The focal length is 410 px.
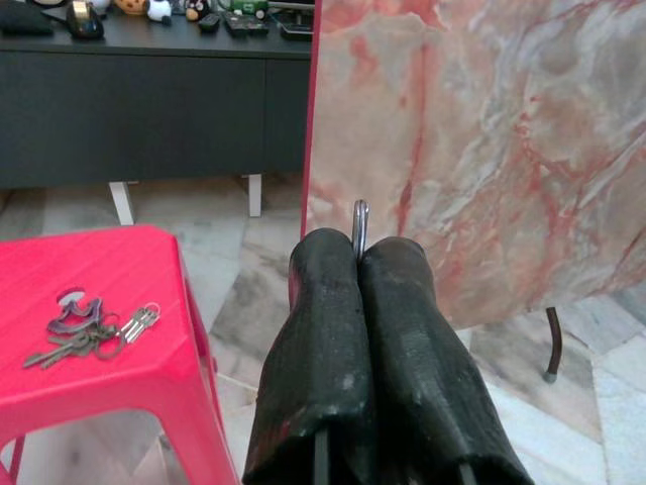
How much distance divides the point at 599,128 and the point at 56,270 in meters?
0.817

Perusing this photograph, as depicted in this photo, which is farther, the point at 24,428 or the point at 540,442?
the point at 540,442

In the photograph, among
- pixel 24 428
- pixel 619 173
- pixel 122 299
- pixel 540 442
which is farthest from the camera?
pixel 540 442

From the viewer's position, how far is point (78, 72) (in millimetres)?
909

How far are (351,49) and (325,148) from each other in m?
0.110

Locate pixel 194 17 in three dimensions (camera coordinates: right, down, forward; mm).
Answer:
(-375, -621, 1131)

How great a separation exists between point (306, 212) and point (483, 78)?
27.3 cm

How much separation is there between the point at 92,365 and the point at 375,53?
0.462 metres

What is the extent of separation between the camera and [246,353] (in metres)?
1.014

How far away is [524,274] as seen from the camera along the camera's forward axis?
79.9cm

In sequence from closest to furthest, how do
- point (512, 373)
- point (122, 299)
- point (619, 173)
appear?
point (122, 299)
point (619, 173)
point (512, 373)

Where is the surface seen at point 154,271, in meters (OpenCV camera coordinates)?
(-0.245, 0.044, 0.573)

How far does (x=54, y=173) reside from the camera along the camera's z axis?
40.76 inches

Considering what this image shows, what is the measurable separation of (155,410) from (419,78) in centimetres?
50.9

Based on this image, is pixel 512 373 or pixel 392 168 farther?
pixel 512 373

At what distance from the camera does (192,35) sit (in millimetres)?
1023

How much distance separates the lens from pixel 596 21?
1.642 feet

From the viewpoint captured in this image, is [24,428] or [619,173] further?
[619,173]

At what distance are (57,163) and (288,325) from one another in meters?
1.186

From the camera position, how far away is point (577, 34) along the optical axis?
50.3 centimetres

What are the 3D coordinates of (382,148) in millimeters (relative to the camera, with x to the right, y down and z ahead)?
(66, -114, 504)

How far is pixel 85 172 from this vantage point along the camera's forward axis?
1059mm

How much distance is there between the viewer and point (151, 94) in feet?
3.235
